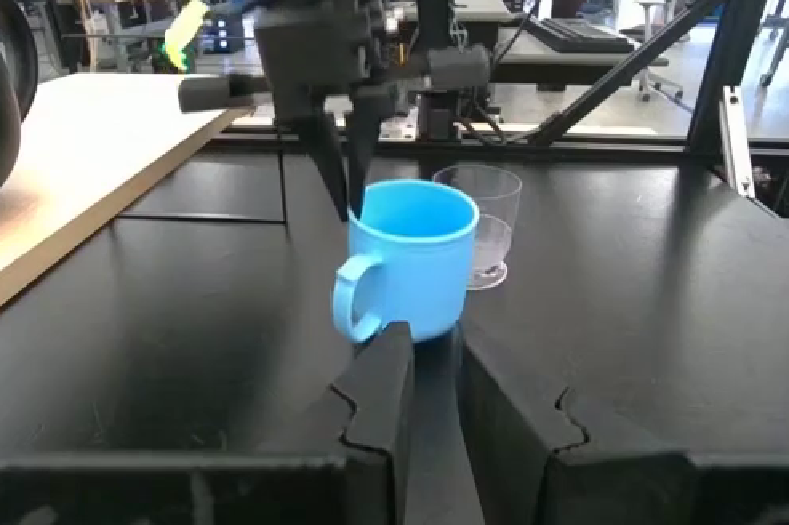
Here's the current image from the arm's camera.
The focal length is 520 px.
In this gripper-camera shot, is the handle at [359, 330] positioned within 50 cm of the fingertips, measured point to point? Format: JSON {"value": true}
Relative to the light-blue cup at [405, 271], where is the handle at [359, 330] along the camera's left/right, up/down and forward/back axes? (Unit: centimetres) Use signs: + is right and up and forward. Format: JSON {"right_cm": -2.8, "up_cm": -3.7, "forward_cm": 1.7}
